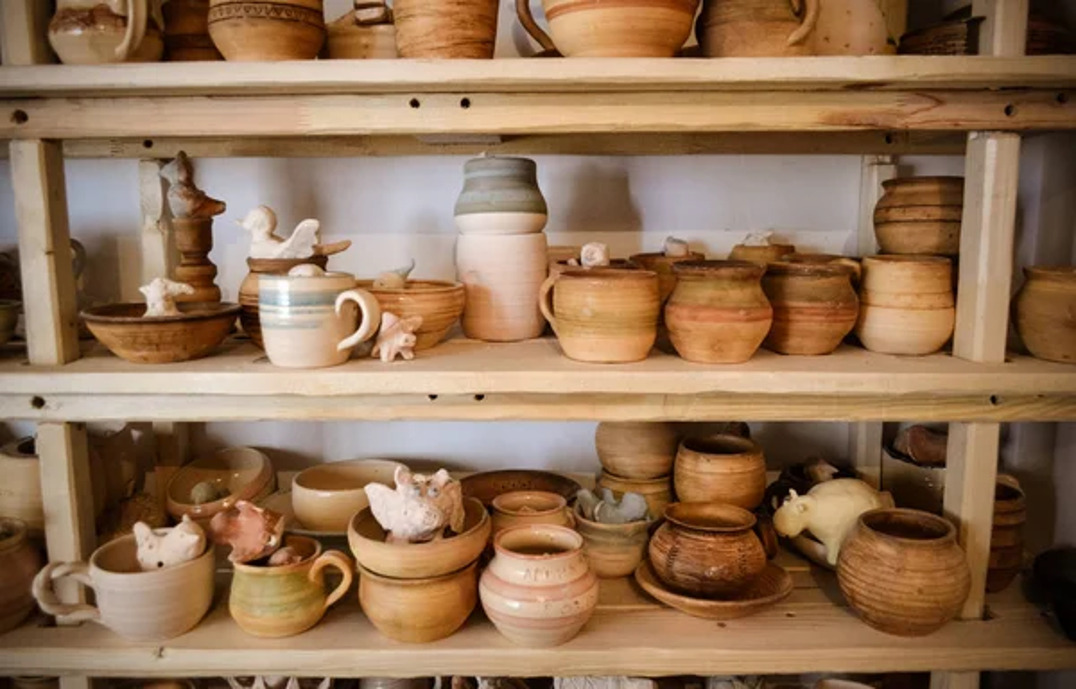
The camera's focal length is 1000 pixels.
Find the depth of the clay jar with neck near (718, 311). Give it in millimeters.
Roughly 810 mm

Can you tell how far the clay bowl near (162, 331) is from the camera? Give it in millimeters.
Roughly 816 mm

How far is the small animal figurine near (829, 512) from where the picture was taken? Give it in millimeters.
Roughly 884 mm

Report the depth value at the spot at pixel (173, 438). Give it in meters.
Roughly 1.013 m

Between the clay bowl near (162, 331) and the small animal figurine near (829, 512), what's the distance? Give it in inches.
Roughly 23.3 in

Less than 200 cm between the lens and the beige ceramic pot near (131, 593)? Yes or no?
Yes

